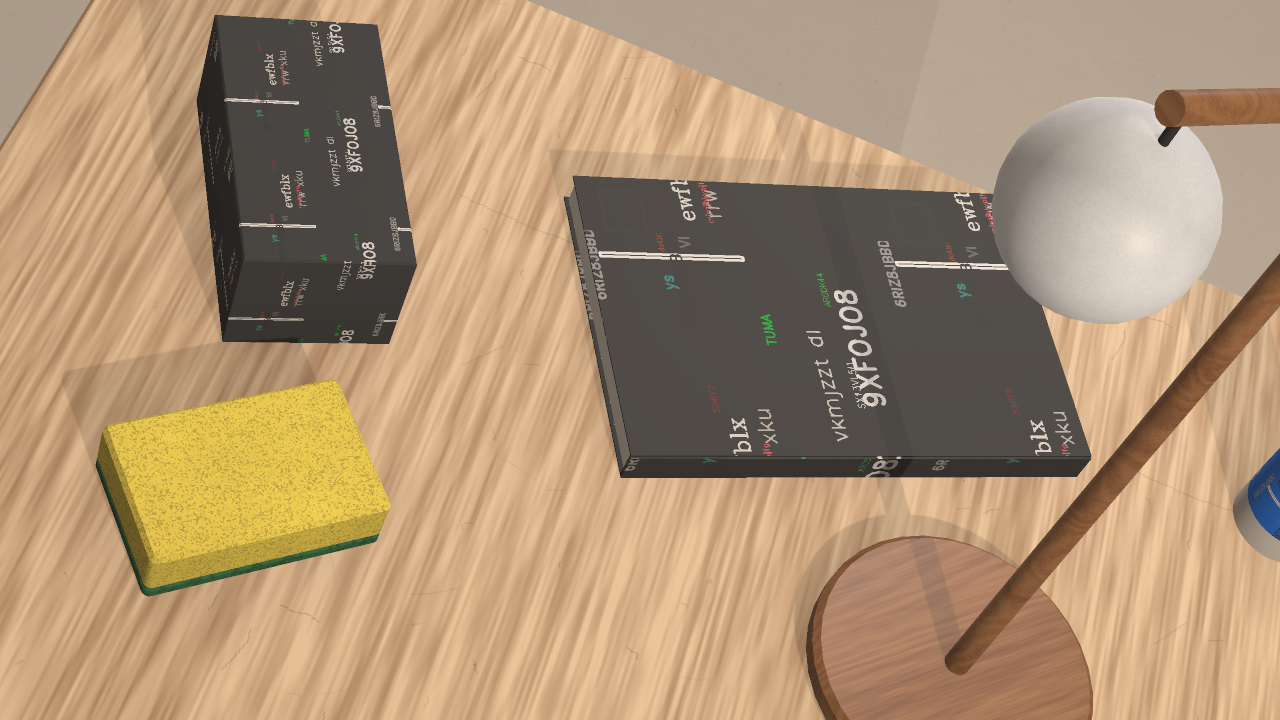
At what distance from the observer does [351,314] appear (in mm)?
1032

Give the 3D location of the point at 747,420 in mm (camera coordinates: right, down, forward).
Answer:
(49, 28, 1069)

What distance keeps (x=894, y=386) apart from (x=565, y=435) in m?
0.163

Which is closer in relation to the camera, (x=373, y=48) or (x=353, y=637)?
(x=353, y=637)

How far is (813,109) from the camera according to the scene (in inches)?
99.95

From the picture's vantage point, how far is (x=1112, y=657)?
1.074 metres

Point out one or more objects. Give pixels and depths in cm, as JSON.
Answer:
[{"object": "ball", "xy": [1106, 211], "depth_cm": 65.7}, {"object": "box", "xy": [303, 182], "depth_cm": 101.7}]

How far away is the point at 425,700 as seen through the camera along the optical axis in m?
0.960

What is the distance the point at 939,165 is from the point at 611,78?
4.582 feet

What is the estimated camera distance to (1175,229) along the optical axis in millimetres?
660

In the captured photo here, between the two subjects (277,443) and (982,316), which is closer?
(277,443)

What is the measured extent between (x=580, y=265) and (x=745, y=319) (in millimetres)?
83

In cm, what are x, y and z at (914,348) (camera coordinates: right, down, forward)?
(13.2, -0.6, 112.4)

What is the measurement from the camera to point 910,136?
255.8cm

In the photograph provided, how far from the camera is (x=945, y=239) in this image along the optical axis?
117.1 cm

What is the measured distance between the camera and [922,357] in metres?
1.122

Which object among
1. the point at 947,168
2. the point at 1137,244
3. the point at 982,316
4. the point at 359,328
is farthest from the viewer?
the point at 947,168

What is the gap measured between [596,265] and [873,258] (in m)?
0.145
